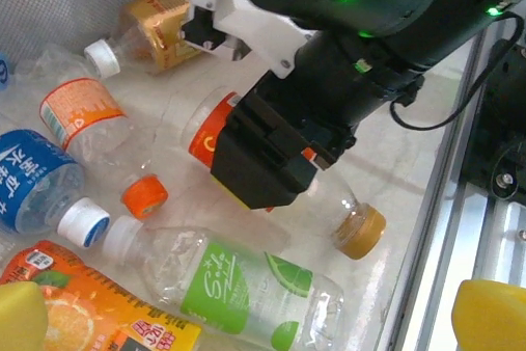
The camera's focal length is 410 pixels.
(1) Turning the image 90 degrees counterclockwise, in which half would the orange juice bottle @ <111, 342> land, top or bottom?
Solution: bottom
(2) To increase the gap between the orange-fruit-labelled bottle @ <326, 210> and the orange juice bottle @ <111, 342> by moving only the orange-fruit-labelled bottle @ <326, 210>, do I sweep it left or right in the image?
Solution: right
